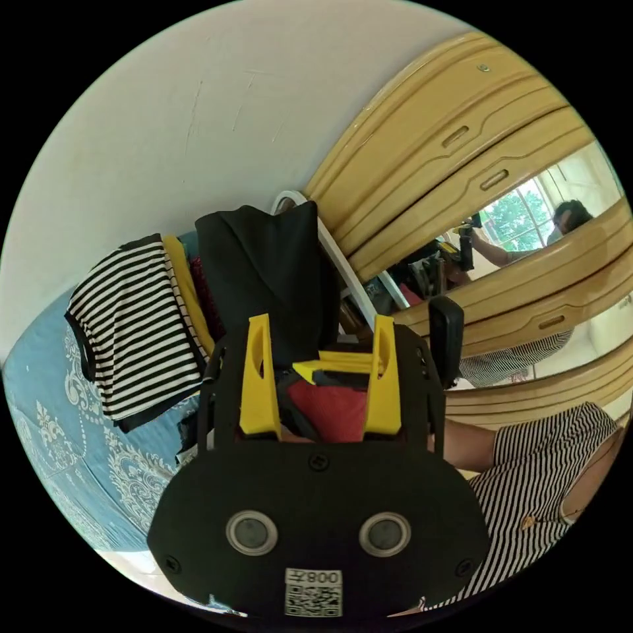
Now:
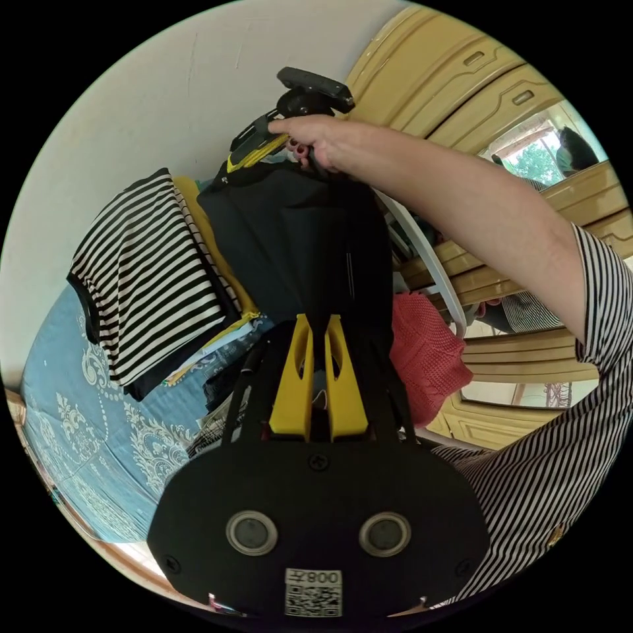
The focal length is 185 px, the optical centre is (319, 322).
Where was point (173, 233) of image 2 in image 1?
[163, 303]
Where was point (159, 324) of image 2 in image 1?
[150, 379]
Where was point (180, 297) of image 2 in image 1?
[168, 360]
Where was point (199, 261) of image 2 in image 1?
[184, 334]
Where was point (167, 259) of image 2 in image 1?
[157, 326]
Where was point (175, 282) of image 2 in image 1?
[164, 348]
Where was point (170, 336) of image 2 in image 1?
[159, 390]
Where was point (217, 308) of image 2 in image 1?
[197, 374]
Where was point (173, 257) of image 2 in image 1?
[163, 326]
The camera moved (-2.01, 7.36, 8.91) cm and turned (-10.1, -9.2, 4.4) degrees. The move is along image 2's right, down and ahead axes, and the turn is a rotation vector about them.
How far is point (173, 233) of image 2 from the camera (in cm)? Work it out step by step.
In image 1: (163, 303)
Lens distortion: too large to triangulate
Depth ≈ 21.3 cm
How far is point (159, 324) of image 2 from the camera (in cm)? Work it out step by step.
In image 1: (150, 379)
Lens distortion: too large to triangulate
Depth ≈ 21.3 cm
